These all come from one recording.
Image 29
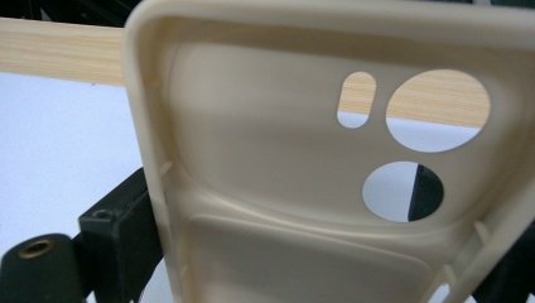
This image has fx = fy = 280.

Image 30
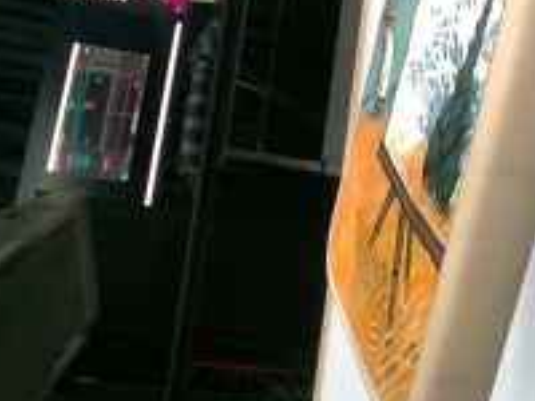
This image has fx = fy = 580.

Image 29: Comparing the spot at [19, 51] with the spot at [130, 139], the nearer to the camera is the spot at [130, 139].
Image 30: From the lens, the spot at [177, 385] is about 1242 mm away.
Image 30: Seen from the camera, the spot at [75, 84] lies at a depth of 1828 mm.
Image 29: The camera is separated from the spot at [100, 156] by 209 mm.
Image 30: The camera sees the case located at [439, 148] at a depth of 89 mm.
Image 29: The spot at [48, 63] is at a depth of 261 mm.
